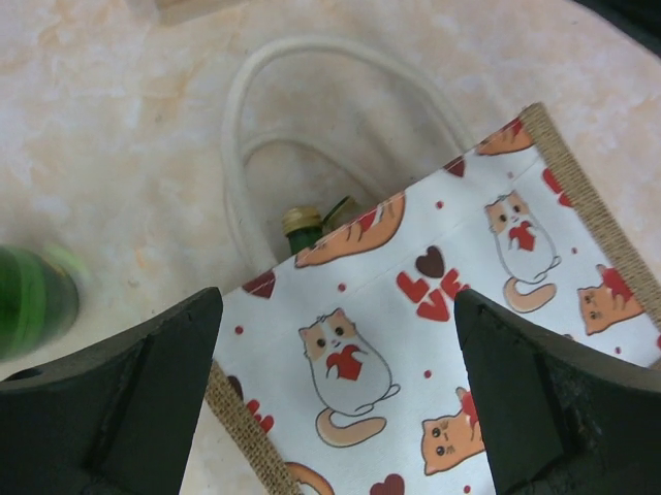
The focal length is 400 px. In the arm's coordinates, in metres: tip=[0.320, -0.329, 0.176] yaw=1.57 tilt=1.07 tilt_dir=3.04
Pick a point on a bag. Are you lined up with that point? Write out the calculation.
Bag: pixel (338, 389)
Spot straight below the gripper: (327, 304)
Offset right in the image ≈ 0.005 m
Offset up in the image ≈ -0.037 m
Image right, in the arm's axes = (cos(yaw), sin(yaw)) = (cos(1.57), sin(1.57)) = (0.001, 1.000)
Image up, in the arm's axes = (-sin(yaw), cos(yaw)) = (-1.000, 0.001)
Move = offset right × image right + offset up × image up = 0.005 × (0.001, 1.000) + (-0.037) × (-1.000, 0.001) = (0.037, 0.005) m
Goal = tip + move = (0.320, -0.329) + (0.037, 0.005) = (0.357, -0.324) m
Distance to move = √(0.037² + 0.005²) = 0.037 m
Lined up (within 0.02 m)? 0.037 ≥ 0.02, so no
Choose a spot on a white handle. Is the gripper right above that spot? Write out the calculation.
White handle: pixel (260, 257)
Spot straight below the gripper: (327, 304)
Offset right in the image ≈ -0.033 m
Offset up in the image ≈ 0.039 m
Image right, in the arm's axes = (cos(yaw), sin(yaw)) = (cos(1.57), sin(1.57)) = (0.001, 1.000)
Image up, in the arm's axes = (-sin(yaw), cos(yaw)) = (-1.000, 0.001)
Move = offset right × image right + offset up × image up = -0.033 × (0.001, 1.000) + 0.039 × (-1.000, 0.001) = (-0.039, -0.033) m
Goal = tip + move = (0.320, -0.329) + (-0.039, -0.033) = (0.281, -0.362) m
Distance to move = √((-0.039)² + (-0.033)²) = 0.051 m
Lined up (within 0.02 m)? 0.051 ≥ 0.02, so no
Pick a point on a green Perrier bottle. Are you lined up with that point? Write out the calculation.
Green Perrier bottle: pixel (37, 291)
Spot straight below the gripper: (327, 304)
Offset right in the image ≈ -0.149 m
Offset up in the image ≈ 0.008 m
Image right, in the arm's axes = (cos(yaw), sin(yaw)) = (cos(1.57), sin(1.57)) = (0.001, 1.000)
Image up, in the arm's axes = (-sin(yaw), cos(yaw)) = (-1.000, 0.001)
Move = offset right × image right + offset up × image up = -0.149 × (0.001, 1.000) + 0.008 × (-1.000, 0.001) = (-0.008, -0.149) m
Goal = tip + move = (0.320, -0.329) + (-0.008, -0.149) = (0.312, -0.478) m
Distance to move = √((-0.008)² + (-0.149)²) = 0.149 m
Lined up (within 0.02 m)? 0.149 ≥ 0.02, so no
